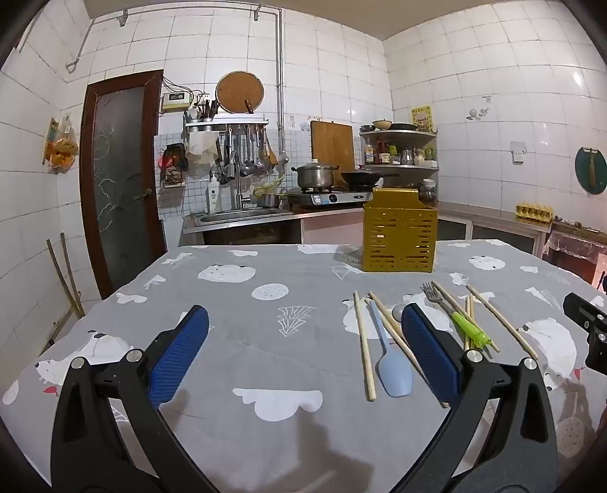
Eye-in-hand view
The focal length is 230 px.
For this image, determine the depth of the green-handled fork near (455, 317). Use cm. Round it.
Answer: 26 cm
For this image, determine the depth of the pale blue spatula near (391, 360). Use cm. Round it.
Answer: 21 cm
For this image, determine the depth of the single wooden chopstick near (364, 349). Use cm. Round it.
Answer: 23 cm
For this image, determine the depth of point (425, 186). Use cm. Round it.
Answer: 193 cm
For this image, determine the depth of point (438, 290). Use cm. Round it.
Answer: 35 cm
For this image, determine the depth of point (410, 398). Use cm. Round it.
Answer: 16 cm
